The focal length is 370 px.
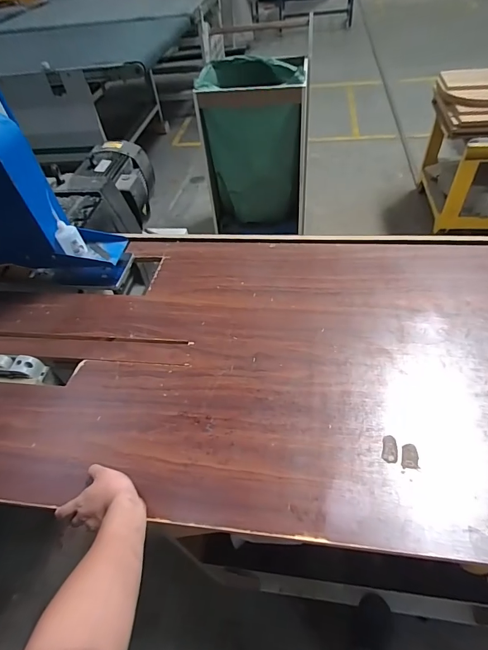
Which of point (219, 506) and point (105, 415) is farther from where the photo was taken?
point (105, 415)

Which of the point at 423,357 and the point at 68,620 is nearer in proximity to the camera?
the point at 68,620

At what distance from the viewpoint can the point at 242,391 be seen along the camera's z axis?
2.244 ft

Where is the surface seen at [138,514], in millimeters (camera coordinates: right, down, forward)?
(-145, 261, 494)

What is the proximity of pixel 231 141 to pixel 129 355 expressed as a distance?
161.3 cm

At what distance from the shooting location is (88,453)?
0.623 m

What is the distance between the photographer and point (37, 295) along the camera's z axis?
3.005ft

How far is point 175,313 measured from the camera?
0.836 metres

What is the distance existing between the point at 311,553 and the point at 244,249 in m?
0.776

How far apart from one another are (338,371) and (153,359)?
0.369 metres

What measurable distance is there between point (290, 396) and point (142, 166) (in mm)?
1245

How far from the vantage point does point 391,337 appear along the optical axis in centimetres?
73.0

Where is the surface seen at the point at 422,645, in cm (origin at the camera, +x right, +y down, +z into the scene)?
(51.5, 92.9, 101.6)

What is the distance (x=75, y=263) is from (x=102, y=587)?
0.735m

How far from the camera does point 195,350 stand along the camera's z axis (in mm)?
761

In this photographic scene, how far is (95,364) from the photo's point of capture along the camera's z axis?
0.755m

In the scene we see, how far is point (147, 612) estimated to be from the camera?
3.575ft

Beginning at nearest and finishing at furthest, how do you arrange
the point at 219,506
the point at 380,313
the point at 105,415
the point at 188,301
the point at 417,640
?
the point at 219,506
the point at 105,415
the point at 380,313
the point at 188,301
the point at 417,640

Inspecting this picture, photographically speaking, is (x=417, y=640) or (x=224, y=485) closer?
(x=224, y=485)

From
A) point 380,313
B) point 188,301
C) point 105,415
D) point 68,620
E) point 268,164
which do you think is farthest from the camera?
point 268,164

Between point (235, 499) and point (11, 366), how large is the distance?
545 mm

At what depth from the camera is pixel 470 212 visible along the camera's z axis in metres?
2.146

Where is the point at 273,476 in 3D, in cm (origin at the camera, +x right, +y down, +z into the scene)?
(4.7, 24.2, 57.6)
